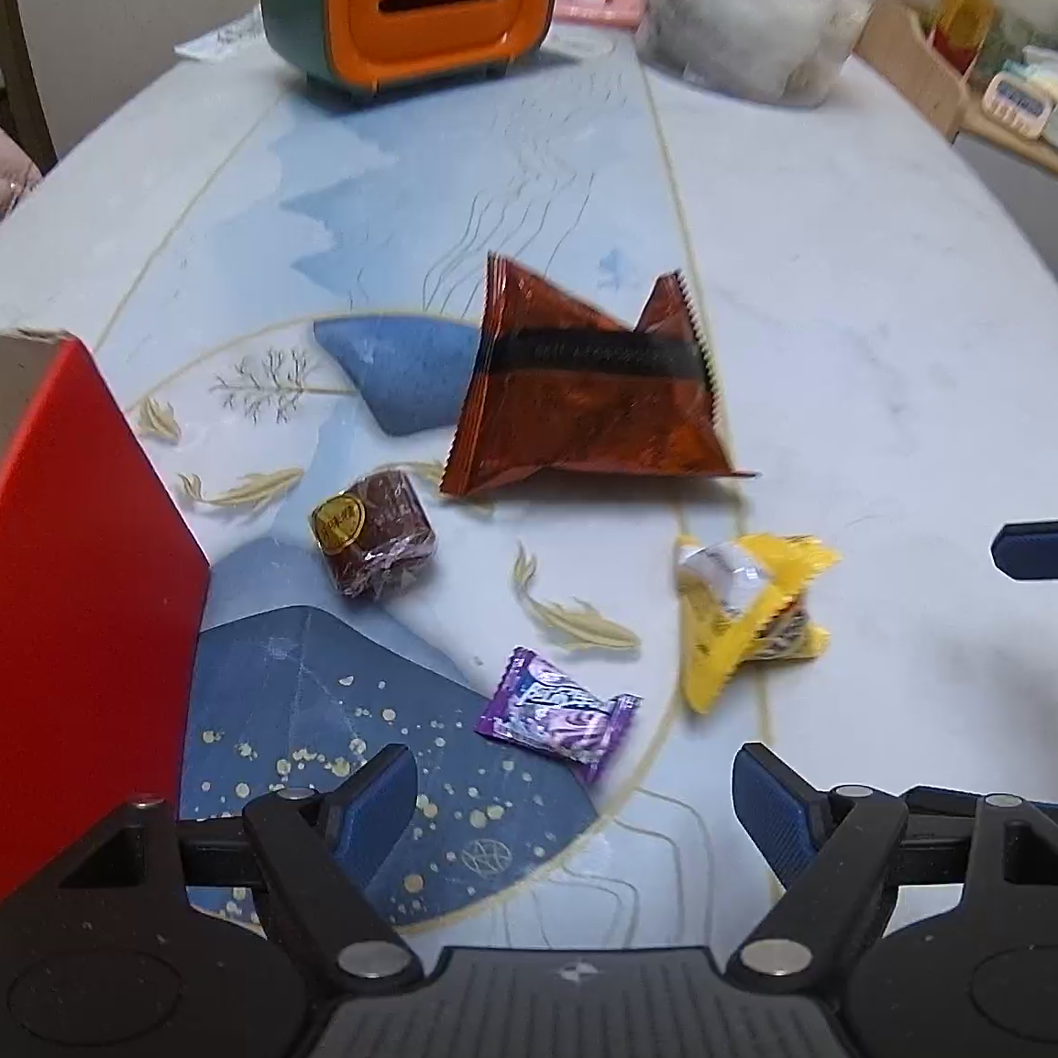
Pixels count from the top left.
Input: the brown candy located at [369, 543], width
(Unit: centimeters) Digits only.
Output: 3.4
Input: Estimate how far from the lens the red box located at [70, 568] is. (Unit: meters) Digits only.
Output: 0.122
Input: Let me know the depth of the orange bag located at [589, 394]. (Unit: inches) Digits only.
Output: 8.3
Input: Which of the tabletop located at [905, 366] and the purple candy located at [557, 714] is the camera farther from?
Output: tabletop
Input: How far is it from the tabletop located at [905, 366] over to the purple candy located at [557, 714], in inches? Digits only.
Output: 10.0
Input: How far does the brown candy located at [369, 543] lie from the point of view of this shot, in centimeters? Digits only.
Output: 19.4
